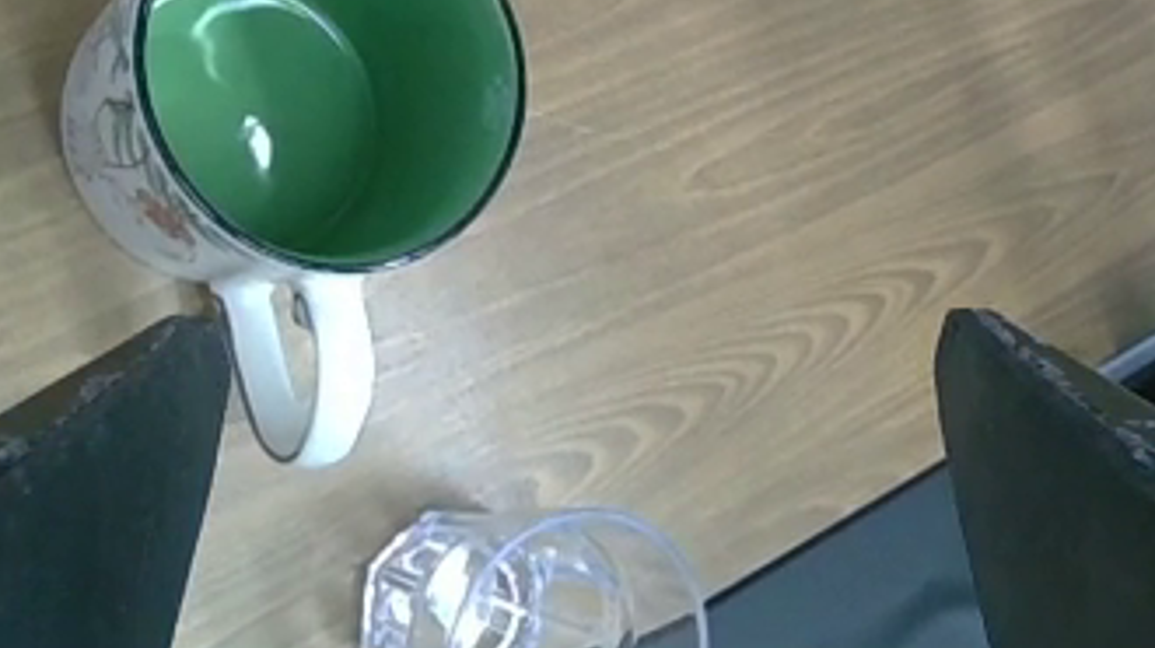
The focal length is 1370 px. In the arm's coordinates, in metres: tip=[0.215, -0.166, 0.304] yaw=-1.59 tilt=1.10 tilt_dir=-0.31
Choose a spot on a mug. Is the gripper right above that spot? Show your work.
Mug: pixel (295, 89)
Going straight down, the gripper lands at: (101, 356)
Gap right in the picture ~ 0.054 m
Gap up in the picture ~ 0.084 m
Picture right, in the arm's axes = (cos(yaw), sin(yaw)) = (cos(-1.59), sin(-1.59)) = (-0.019, -1.000)
Picture up, in the arm's axes = (-sin(yaw), cos(yaw)) = (1.000, -0.019)
Move = gap right * picture right + gap up * picture up = 0.054 * (-0.019, -1.000) + 0.084 * (1.000, -0.019) = (0.083, -0.056) m
Target = tip + move = (0.215, -0.166) + (0.083, -0.056) = (0.298, -0.222) m
Distance to move = sqrt(0.083**2 + (-0.056)**2) = 0.100 m
Lined up (within 0.02 m)? 0.100 >= 0.02, so no
